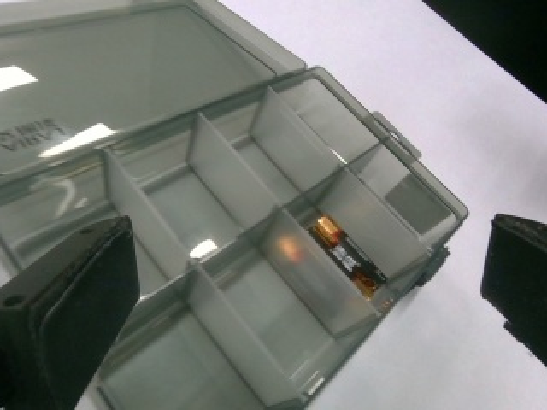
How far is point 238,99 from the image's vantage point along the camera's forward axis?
198 millimetres

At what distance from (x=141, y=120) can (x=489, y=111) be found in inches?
12.91

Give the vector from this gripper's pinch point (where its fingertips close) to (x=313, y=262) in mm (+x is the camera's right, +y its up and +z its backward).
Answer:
(9, -19, -57)

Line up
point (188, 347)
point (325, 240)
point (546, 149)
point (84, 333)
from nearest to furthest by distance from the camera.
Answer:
point (84, 333) < point (188, 347) < point (325, 240) < point (546, 149)

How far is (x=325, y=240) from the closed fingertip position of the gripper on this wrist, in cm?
10.4

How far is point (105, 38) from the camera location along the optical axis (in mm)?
246

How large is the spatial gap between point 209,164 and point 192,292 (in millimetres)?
70

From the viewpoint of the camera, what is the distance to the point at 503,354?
0.219 m

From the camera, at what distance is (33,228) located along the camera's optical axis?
0.549 ft

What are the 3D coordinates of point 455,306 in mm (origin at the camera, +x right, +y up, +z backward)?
(111, -62, -226)

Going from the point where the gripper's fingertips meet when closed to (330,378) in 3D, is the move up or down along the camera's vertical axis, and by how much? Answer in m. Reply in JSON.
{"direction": "down", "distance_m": 0.057}

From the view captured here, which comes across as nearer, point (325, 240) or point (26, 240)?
point (26, 240)

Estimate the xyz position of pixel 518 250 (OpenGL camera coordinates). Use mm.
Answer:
(52, -10, -78)

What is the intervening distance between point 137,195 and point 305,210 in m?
0.103

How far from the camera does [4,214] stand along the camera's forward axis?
16.7 cm

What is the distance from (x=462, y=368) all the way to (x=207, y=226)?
0.529 ft

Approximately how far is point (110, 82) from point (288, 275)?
159 mm

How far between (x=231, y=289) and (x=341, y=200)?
0.255 ft

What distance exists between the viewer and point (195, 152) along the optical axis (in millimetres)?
201

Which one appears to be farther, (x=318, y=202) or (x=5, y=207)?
(x=318, y=202)

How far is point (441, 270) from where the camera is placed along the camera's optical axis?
0.778 ft

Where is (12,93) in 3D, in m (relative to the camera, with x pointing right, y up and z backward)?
(-0.143, 0.062, -0.202)

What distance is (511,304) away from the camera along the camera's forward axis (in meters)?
0.079

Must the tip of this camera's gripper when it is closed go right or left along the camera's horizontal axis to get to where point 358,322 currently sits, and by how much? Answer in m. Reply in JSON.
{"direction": "right", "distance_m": 0.028}

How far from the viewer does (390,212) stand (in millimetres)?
190

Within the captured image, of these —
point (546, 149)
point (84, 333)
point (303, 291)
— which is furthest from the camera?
point (546, 149)

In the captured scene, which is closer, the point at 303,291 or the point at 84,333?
the point at 84,333
